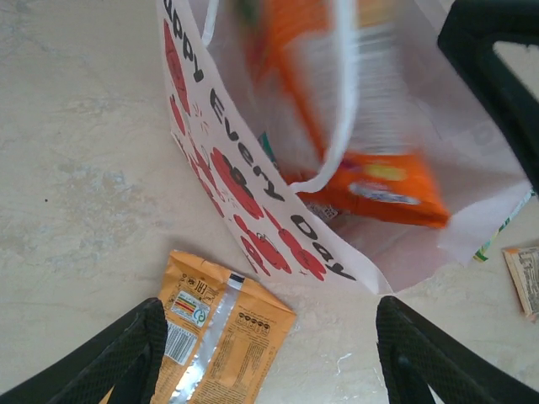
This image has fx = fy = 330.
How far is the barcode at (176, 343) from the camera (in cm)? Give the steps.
True span ≈ 2.8 cm
Endpoints: (170, 356), (184, 329)
Span in pixels = √((184 - 170)² + (356 - 329)²) = 30 px
Depth = focal length · true span / span in pixels = 330 · 2.8 / 30 = 30.8 cm
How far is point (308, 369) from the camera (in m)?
0.379
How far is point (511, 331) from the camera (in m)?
0.434
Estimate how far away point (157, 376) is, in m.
0.089
